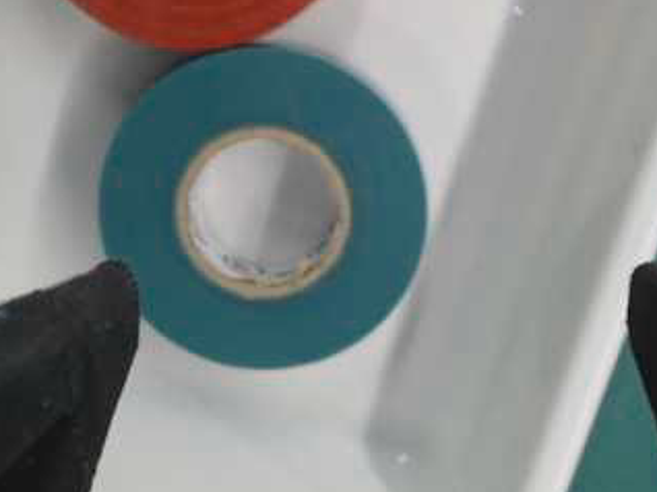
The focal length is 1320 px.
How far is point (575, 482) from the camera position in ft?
1.029

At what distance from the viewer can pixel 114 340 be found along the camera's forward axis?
0.509 feet

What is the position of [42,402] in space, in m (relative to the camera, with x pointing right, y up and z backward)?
(-0.028, -0.015, -0.130)

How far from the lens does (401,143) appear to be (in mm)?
276

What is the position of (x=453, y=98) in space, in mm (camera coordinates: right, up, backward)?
(28, 33, -296)

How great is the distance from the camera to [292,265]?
30.4 cm

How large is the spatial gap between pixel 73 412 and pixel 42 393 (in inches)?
0.55

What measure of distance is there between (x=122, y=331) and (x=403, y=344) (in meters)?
0.155

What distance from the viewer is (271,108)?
27.6cm

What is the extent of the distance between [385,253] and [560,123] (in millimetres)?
49

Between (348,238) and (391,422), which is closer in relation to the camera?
(348,238)

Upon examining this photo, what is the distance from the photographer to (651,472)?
312 mm

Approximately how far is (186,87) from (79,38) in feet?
0.114

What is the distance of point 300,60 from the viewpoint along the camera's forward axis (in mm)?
273

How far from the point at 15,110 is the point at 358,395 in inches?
4.03

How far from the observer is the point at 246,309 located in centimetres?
28.6

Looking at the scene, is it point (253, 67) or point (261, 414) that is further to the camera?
point (261, 414)

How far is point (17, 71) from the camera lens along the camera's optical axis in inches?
11.65

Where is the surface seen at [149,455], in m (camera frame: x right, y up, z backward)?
(-0.039, -0.046, -0.292)

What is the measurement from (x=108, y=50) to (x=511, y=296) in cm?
10.6

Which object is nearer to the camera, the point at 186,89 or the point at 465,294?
the point at 186,89
